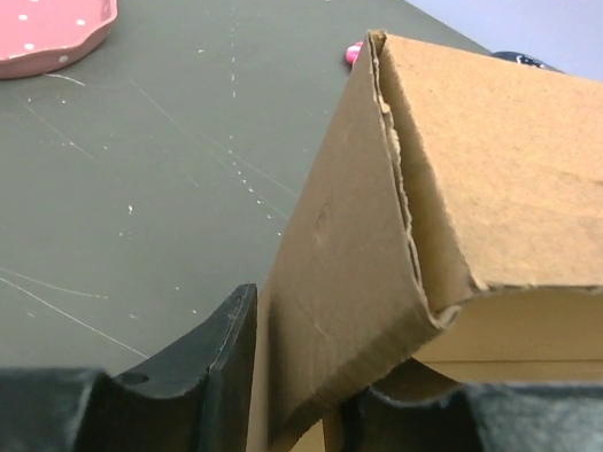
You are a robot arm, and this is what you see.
For the spot at pixel (281, 228) and the spot at pixel (294, 271), which is farther from the camera?
=> the spot at pixel (281, 228)
Are the camera and the spot at pixel (38, 201) separated by more than 49 cm?
=> nope
I need to know which of the spot at pixel (22, 421) and the spot at pixel (499, 44) is farther from the camera.
=> the spot at pixel (499, 44)
